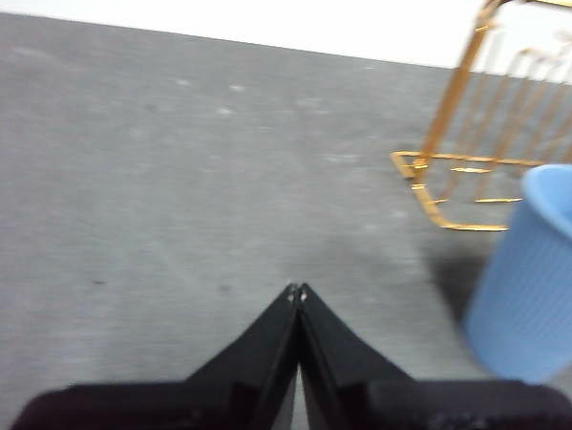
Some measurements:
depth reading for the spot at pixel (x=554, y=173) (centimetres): 23.1
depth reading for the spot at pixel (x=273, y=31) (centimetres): 68.4
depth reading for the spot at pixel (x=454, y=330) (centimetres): 27.3
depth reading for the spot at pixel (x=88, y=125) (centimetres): 39.2
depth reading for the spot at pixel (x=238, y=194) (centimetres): 34.7
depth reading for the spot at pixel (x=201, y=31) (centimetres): 66.6
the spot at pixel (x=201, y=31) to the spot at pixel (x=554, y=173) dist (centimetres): 57.5
